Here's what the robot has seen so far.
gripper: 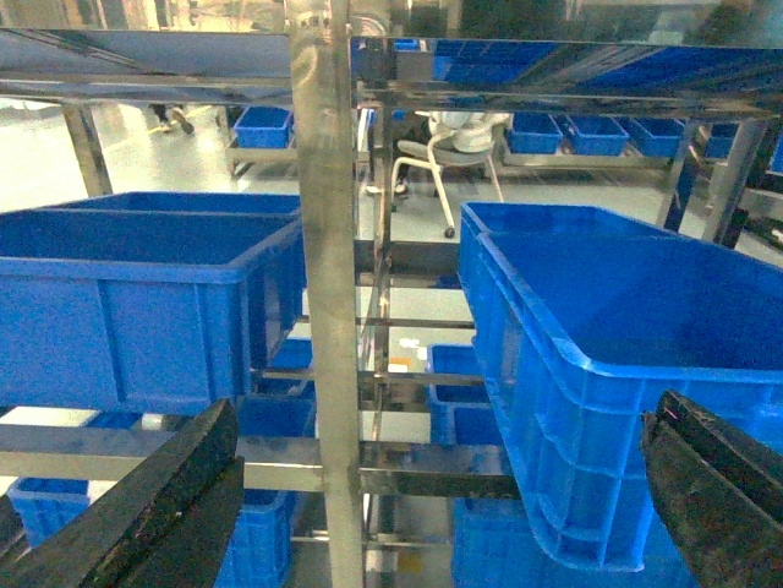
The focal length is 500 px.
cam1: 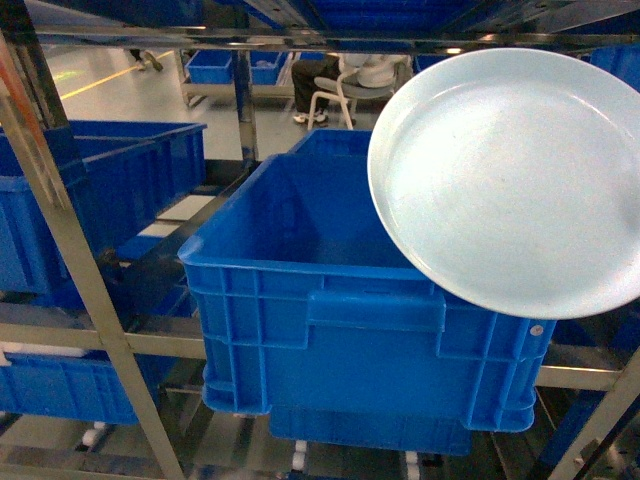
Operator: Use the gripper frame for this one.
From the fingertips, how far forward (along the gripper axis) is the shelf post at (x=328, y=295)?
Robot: about 263mm
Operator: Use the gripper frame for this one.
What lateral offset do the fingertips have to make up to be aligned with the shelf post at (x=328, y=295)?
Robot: 63mm to the left
